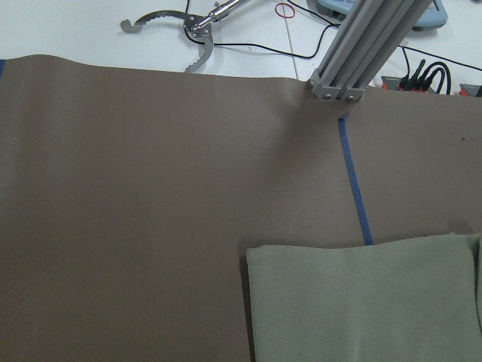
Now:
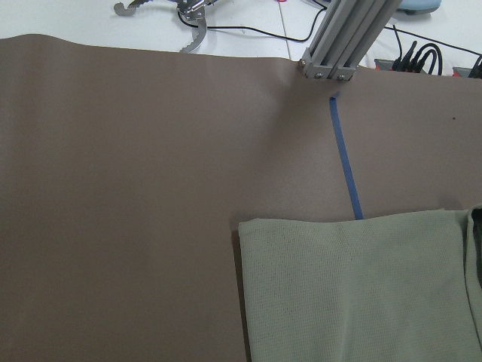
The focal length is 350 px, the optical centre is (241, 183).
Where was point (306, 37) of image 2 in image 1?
[312, 54]
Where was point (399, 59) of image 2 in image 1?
[407, 76]
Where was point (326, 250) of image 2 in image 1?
[336, 276]
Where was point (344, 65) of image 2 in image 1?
[353, 86]
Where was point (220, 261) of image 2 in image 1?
[227, 288]
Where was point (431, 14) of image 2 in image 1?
[437, 30]
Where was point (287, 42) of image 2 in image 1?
[293, 59]
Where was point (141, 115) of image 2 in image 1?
[148, 136]
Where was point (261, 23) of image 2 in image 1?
[268, 39]
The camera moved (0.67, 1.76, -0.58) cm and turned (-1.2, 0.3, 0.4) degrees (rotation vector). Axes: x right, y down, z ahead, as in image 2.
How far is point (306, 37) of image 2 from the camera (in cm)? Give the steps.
Match in image 1: (312, 54)
Lens distortion: small
Corrected for the turn = (312, 54) rotated by (1.2, -0.3, -0.4) degrees = (310, 45)
Parallax in y = 45 − 37 = 8 px, too small to triangulate
Depth by eye ≈ 65.5 cm
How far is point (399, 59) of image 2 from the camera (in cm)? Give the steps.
Match in image 1: (407, 76)
Lens distortion: small
Corrected for the turn = (407, 76) rotated by (1.2, -0.3, -0.4) degrees = (405, 67)
Parallax in y = 67 − 59 = 8 px, too small to triangulate
Depth by eye ≈ 61.3 cm
